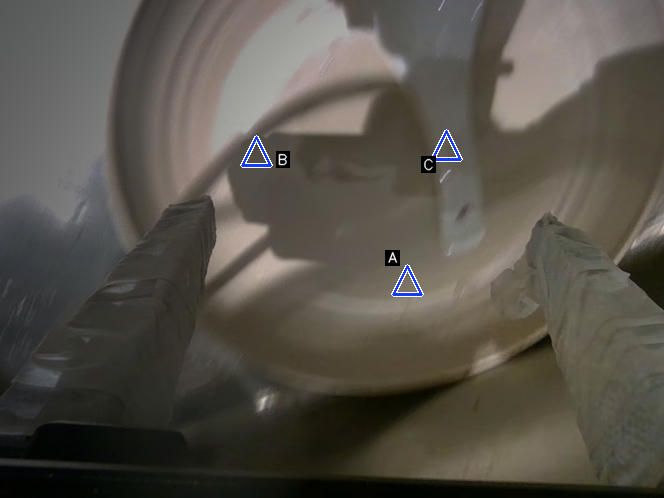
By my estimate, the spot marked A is 20.4 cm from the camera.
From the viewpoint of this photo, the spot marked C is 18.2 cm away.
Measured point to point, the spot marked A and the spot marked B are 8.8 cm apart.
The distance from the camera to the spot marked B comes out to 17.7 cm.
